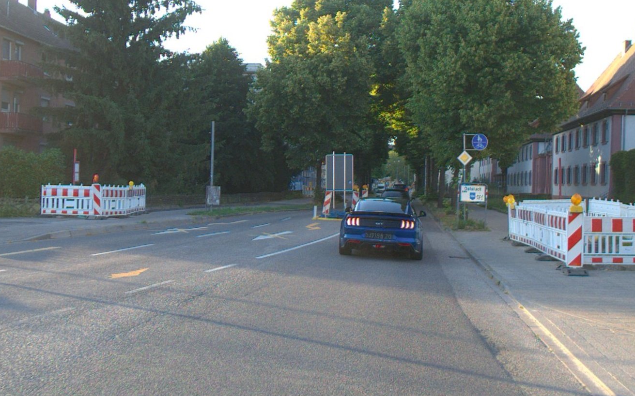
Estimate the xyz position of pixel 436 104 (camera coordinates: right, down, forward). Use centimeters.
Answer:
(496, -373, 3312)

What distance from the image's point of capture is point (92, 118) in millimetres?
40301

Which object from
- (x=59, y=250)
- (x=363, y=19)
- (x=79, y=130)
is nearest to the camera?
(x=59, y=250)

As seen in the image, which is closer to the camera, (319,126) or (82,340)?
(82,340)

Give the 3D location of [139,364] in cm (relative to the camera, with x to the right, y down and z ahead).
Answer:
(-154, 137, 668)

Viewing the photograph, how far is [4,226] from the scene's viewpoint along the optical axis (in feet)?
70.0

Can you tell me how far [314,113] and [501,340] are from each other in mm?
44105

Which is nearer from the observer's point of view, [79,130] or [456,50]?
[456,50]

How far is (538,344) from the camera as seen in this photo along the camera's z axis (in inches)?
336

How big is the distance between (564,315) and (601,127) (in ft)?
180

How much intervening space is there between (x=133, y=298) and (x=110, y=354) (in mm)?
3454

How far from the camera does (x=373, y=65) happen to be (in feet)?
202

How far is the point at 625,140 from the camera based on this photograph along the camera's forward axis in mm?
58244

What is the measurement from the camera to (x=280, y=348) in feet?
24.4

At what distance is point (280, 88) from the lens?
169 ft

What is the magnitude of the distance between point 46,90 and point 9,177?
7.52m

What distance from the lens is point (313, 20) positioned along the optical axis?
63083 mm

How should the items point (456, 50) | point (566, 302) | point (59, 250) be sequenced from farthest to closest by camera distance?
point (456, 50) > point (59, 250) > point (566, 302)

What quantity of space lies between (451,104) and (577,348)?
2279cm

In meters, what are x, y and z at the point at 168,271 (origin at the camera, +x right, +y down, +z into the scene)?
(-2.53, 1.20, 13.16)

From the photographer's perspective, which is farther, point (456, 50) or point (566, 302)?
point (456, 50)

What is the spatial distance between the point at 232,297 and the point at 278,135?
55.4 metres

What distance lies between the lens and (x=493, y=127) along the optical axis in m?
30.7
